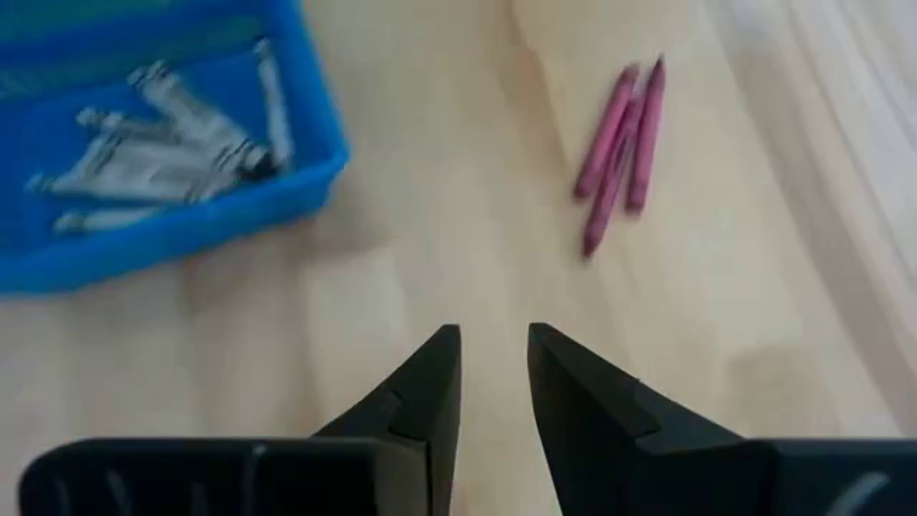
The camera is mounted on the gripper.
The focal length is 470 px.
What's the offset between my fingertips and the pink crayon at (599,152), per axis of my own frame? 2.3 inches right, 1.0 inches up and 5.4 inches forward from the fingertips.
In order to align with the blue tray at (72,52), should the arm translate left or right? Left, as far as I can tell.
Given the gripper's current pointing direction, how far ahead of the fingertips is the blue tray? Still 4.5 inches.
